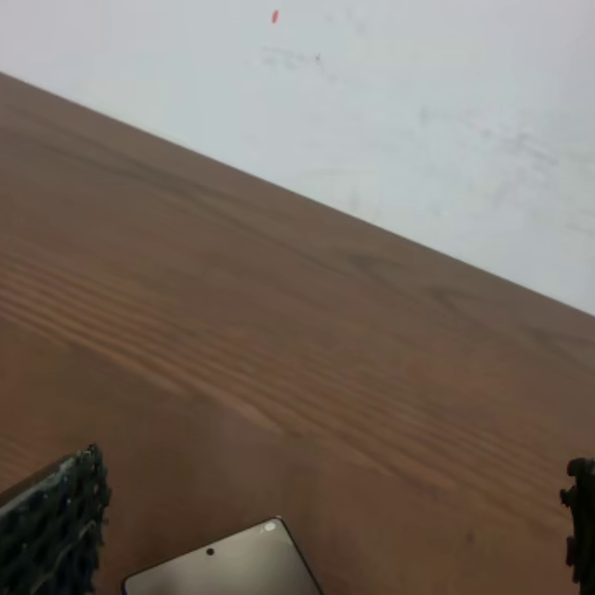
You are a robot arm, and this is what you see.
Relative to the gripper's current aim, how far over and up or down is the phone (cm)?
4.4 centimeters left, 13.8 centimeters down
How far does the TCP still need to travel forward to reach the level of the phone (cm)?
9.0 centimeters
